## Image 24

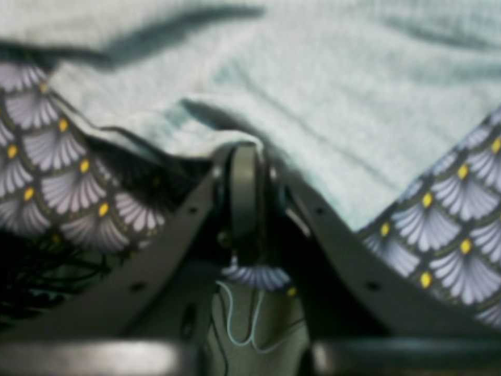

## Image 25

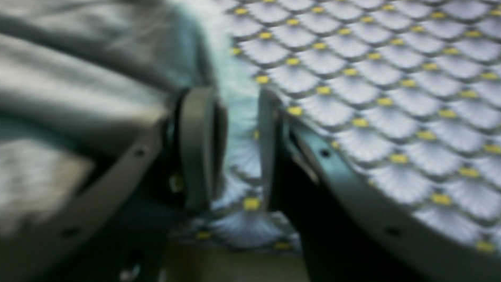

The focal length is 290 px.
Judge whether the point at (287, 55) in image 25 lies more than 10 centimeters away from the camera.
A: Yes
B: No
A: Yes
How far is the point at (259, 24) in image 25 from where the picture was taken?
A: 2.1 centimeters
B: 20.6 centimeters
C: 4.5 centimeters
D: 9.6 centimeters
B: 20.6 centimeters
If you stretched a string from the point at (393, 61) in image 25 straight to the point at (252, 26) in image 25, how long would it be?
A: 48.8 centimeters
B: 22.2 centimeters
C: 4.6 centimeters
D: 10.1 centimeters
D: 10.1 centimeters
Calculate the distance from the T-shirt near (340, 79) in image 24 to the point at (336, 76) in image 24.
0.3 centimeters
